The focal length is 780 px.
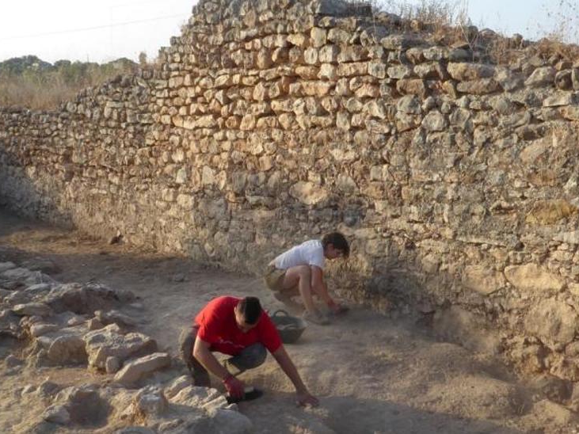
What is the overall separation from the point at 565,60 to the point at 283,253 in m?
2.82

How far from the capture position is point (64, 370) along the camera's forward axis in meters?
5.66

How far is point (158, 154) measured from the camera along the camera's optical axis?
29.9ft

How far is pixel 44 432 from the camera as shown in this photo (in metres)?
4.54

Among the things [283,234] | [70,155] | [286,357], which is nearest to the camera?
[286,357]

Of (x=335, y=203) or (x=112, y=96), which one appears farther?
(x=112, y=96)

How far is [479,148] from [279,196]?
2334 millimetres

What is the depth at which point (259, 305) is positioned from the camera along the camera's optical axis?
494 cm

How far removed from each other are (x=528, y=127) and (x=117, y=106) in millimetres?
5917

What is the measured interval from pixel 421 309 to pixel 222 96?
320 cm

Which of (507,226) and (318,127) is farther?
(318,127)

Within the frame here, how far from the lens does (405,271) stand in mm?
6210

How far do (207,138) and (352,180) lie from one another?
2306 millimetres

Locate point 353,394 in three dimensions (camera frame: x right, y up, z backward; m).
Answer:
(0.44, -1.20, -5.24)

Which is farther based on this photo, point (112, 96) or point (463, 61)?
point (112, 96)

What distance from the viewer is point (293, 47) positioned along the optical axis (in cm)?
701

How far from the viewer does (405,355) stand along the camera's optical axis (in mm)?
5760

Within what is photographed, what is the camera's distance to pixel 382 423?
489 cm

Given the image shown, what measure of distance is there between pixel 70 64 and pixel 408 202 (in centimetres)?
1699

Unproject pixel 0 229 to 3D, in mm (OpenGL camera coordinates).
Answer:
(-4427, -189, -12183)

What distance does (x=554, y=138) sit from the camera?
16.9 feet

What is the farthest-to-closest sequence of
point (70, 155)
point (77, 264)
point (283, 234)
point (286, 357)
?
point (70, 155), point (77, 264), point (283, 234), point (286, 357)

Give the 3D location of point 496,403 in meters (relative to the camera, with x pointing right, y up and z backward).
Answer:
(1.37, -1.24, -5.07)
